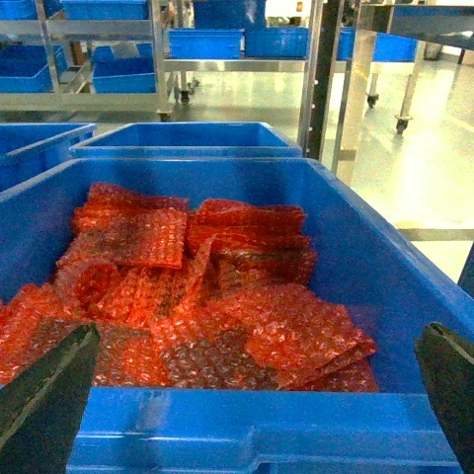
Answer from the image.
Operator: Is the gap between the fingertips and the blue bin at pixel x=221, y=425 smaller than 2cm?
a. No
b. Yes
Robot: a
